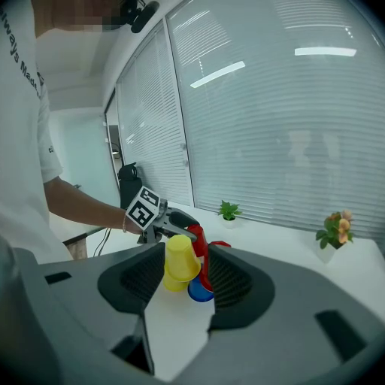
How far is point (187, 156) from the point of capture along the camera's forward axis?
2.011 ft

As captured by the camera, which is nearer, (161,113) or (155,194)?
(155,194)

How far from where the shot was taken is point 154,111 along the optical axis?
705 millimetres

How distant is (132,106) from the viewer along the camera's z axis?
87.0 centimetres

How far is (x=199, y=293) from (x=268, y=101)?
0.622 meters

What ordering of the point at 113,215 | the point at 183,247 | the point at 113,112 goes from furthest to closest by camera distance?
1. the point at 113,112
2. the point at 113,215
3. the point at 183,247

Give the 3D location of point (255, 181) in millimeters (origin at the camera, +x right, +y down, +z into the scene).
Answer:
(267, -49, 448)

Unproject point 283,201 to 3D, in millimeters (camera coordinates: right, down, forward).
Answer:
(367, 37, 393)

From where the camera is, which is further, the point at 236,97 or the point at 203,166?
the point at 203,166

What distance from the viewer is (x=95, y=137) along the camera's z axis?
157.9 centimetres

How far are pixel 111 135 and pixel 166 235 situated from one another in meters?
2.444

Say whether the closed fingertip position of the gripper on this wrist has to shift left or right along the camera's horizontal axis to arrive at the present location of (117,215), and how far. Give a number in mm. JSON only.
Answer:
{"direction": "left", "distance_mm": 190}

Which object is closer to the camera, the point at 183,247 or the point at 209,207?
the point at 183,247

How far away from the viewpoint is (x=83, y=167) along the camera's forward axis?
4.915 ft

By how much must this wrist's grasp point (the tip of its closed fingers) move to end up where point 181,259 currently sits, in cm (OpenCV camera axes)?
(-0.5, 6.5, 7.8)

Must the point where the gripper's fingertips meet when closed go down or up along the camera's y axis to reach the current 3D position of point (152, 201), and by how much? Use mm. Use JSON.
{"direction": "up", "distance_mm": 32}

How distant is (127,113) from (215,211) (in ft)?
4.283

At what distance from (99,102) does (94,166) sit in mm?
1310

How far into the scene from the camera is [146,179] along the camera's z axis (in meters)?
1.057

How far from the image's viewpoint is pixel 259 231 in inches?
15.79

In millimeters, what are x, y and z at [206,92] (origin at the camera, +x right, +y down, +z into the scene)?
(73, -484, 446)

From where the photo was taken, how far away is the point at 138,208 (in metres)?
0.242

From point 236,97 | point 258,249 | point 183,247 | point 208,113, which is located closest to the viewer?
point 183,247

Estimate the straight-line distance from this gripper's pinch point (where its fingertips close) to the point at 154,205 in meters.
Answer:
0.176

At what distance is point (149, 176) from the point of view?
0.999 meters

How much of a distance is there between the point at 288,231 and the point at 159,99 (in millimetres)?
1034

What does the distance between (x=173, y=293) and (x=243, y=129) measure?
0.597 meters
